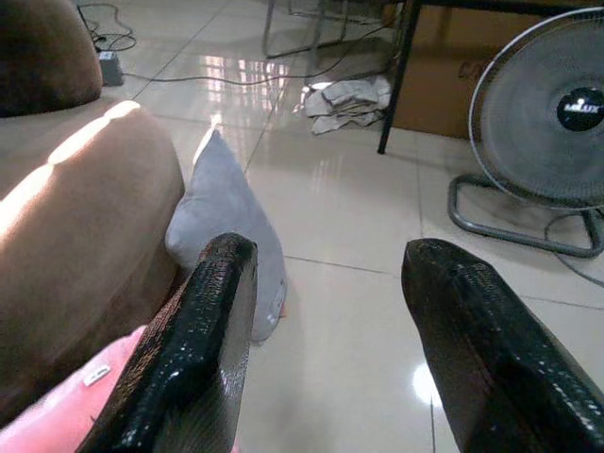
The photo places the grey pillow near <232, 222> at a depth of 23.9 inches.
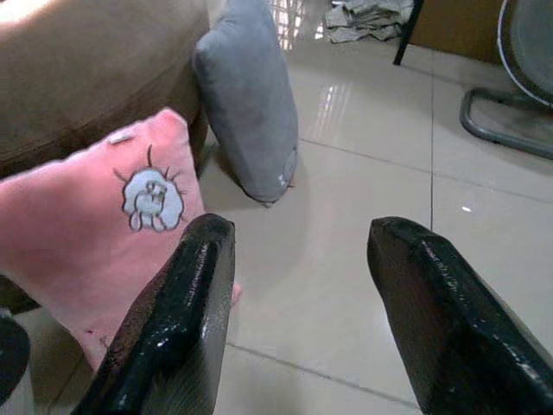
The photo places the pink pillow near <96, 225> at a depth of 14.4 inches.
